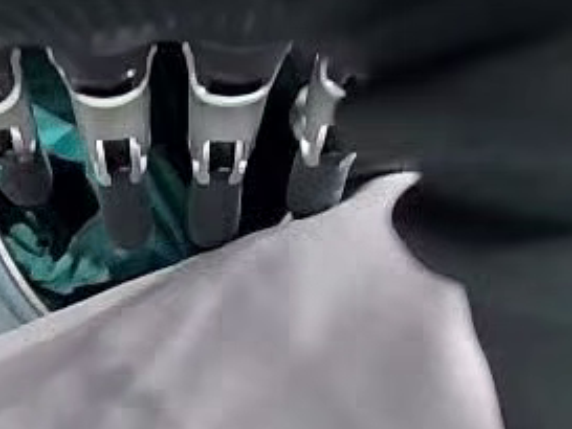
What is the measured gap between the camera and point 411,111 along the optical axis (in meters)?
0.07

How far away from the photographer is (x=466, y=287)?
74mm

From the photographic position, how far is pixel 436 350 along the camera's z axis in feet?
0.42

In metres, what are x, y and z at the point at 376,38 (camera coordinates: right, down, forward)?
(0.008, -0.016, 0.069)

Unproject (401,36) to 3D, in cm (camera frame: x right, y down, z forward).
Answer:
(1.0, -1.5, 6.7)

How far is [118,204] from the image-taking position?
0.509ft

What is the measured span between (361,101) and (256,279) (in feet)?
0.28

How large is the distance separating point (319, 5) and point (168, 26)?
24mm

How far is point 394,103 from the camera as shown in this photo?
6.9 centimetres

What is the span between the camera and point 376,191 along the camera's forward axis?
0.16 meters

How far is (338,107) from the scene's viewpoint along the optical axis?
0.250 ft

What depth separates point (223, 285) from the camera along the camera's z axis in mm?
155

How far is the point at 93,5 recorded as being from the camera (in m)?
0.08

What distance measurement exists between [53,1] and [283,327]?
3.31 inches

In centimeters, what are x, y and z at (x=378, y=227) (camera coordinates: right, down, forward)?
(2.0, 0.3, 15.3)
